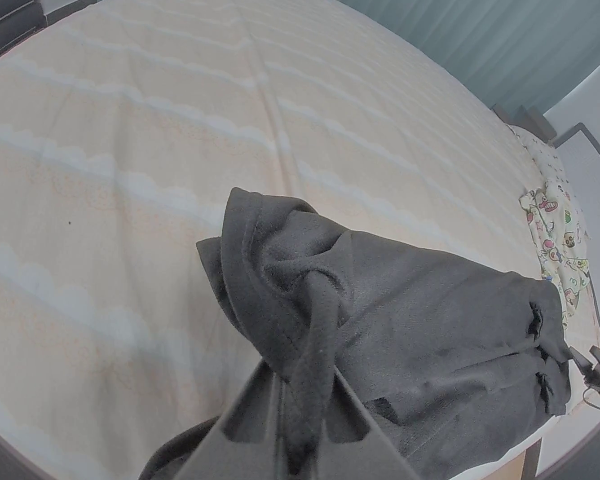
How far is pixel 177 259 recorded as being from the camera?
114 mm

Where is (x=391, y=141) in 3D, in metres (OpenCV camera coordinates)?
(0.110, -0.117, 0.255)

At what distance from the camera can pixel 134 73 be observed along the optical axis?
15.5cm

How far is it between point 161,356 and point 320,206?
13.7 centimetres

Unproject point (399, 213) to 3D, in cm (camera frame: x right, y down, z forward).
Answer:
(9.2, -2.4, 20.5)

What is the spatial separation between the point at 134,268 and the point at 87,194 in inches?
2.24

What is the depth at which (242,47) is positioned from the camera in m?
0.230

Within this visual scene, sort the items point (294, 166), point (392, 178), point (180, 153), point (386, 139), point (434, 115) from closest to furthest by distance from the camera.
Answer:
point (180, 153)
point (294, 166)
point (392, 178)
point (386, 139)
point (434, 115)

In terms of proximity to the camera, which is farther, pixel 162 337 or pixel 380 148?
pixel 380 148

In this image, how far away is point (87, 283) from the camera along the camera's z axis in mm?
89

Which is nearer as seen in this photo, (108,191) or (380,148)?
(108,191)

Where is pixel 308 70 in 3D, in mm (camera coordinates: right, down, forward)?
(12, -218, 257)

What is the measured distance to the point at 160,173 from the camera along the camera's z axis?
0.425ft

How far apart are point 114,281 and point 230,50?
27.8 cm

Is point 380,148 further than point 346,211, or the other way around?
point 380,148

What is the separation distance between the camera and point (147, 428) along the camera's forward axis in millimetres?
76

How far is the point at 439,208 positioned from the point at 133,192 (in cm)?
28.4

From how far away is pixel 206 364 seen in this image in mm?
99

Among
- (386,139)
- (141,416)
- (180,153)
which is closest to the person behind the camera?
(141,416)

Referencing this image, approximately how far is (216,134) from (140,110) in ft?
0.218

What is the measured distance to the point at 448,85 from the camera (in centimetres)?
65.9

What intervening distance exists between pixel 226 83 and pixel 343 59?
0.247 m

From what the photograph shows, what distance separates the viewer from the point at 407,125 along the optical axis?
29.9 centimetres
